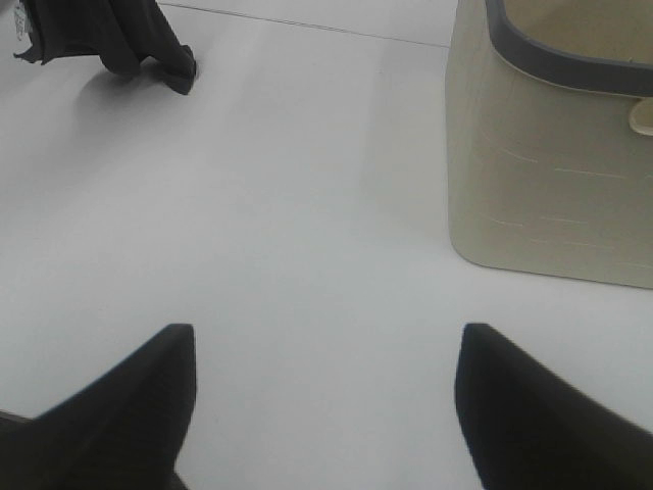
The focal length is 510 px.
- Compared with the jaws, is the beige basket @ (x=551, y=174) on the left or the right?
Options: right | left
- right
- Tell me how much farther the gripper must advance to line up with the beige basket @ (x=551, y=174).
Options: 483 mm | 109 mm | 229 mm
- 229 mm
